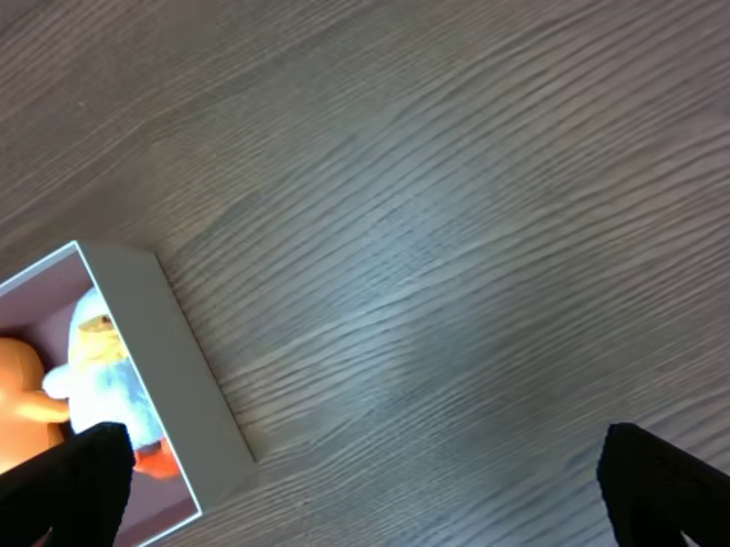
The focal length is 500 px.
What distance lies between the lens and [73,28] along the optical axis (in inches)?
16.90

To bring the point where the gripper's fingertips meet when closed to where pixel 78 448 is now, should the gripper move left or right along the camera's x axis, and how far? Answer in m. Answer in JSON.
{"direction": "left", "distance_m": 0.045}

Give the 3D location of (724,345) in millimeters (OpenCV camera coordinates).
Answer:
(247, 50, 339)

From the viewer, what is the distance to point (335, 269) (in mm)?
382

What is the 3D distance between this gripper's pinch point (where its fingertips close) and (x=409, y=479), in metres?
0.296

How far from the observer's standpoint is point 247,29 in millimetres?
404

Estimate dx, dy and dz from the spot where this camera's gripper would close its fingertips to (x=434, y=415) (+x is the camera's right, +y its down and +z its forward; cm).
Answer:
(5.3, 7.0, 27.0)

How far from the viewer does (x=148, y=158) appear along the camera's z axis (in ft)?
1.348

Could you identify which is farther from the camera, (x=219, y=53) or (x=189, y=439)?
(x=219, y=53)

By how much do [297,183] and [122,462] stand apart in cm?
31.6

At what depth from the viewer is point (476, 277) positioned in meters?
0.366

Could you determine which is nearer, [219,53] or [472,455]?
[472,455]

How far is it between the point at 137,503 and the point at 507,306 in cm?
33.3

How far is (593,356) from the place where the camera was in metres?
0.351

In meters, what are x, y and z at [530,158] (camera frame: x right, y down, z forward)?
(0.122, -0.085, 0.365)

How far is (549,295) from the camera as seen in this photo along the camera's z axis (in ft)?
1.173

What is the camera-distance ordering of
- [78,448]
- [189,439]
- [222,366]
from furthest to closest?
[222,366] → [189,439] → [78,448]

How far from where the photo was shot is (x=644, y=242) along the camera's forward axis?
35.0 centimetres

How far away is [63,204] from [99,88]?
0.105m

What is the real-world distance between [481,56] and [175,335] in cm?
31.1

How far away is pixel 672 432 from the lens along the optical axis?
0.341 meters

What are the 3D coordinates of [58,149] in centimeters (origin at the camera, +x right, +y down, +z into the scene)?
(-26.9, -10.9, 42.4)

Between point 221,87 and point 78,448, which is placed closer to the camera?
point 78,448

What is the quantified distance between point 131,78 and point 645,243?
431 millimetres

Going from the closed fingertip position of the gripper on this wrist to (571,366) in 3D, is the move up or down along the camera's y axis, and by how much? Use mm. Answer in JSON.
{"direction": "down", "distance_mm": 32}

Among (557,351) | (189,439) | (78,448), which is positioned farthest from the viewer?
(557,351)

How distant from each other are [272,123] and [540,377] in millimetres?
283
